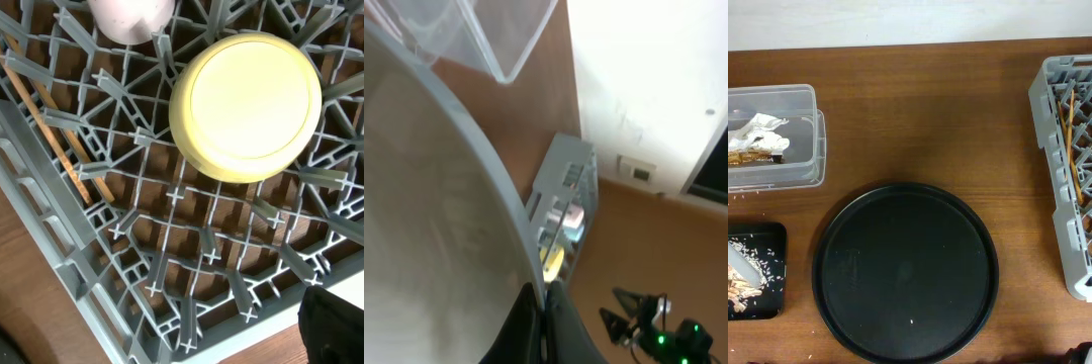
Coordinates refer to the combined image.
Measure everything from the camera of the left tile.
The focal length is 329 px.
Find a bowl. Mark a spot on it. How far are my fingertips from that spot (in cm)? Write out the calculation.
Where the fingertips would meet: pixel (140, 301), depth ≈ 9.5 cm
Bowl: pixel (246, 106), depth ≈ 23.1 cm
Ahead = object depth - fingertip depth = 23.1 - 9.5 = 13.6 cm
Right of the fingertips ≈ 7.4 cm
Down from the fingertips ≈ -8.7 cm
Total distance = √(ahead² + right² + down²) = √(13.6² + 7.4² + (-8.7)²) = 17.8 cm
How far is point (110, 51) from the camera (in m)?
0.318
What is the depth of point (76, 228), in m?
0.304
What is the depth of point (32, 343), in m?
0.382
